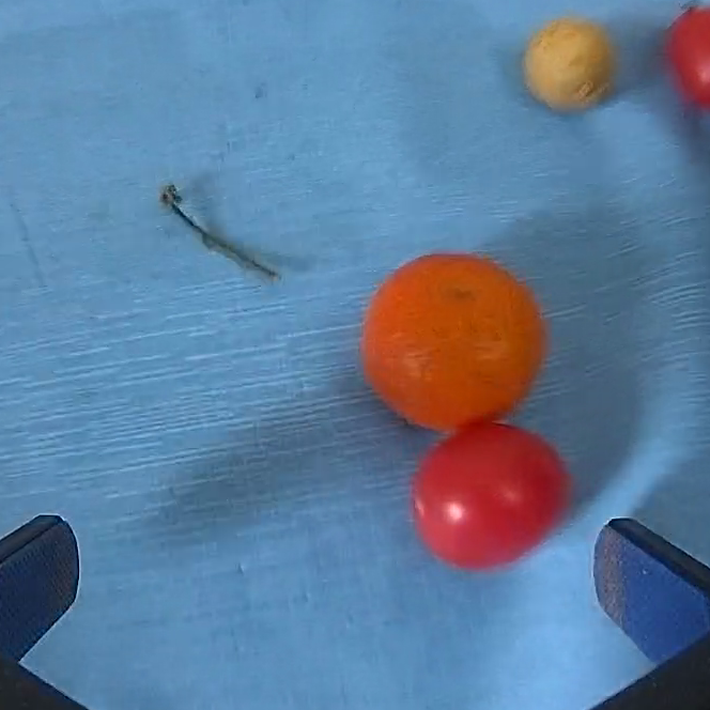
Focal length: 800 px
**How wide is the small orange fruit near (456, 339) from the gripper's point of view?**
0.036 m

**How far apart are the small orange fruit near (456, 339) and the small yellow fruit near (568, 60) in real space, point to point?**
0.089 m

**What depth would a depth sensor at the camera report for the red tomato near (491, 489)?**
0.143 m

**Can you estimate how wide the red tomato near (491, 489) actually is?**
0.030 m

